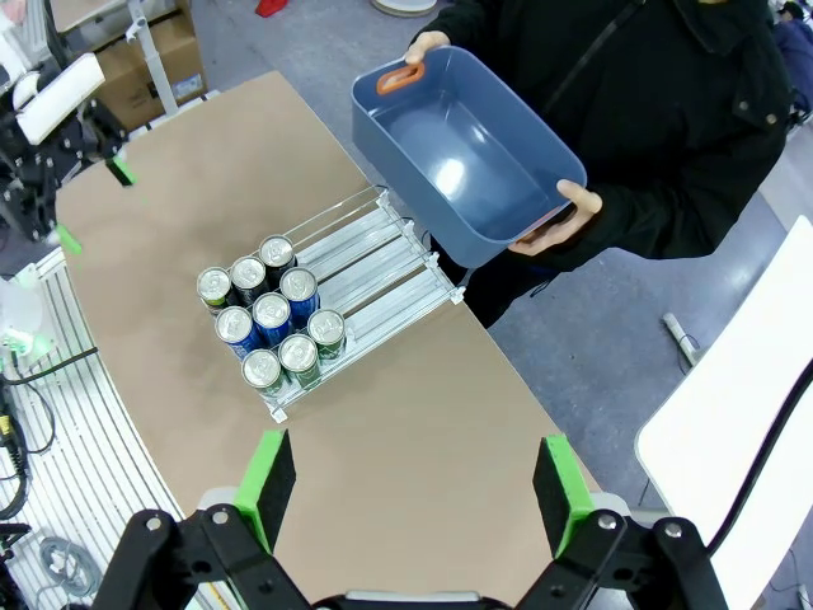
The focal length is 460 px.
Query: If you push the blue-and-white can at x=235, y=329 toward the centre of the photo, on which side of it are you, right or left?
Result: left
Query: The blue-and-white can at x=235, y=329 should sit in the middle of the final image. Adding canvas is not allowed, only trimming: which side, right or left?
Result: right
